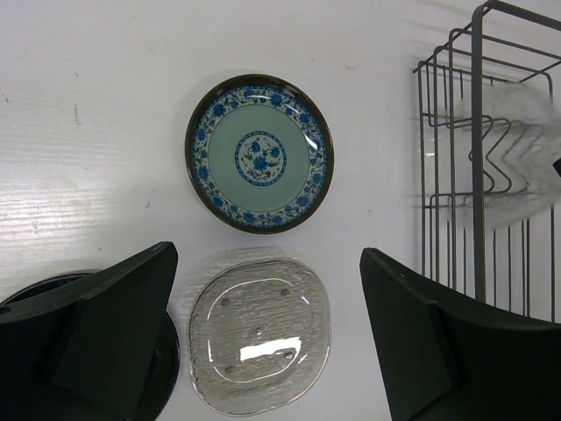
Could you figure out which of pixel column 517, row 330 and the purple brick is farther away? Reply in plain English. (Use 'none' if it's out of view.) none
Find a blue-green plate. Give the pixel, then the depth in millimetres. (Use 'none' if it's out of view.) column 259, row 153, 336mm
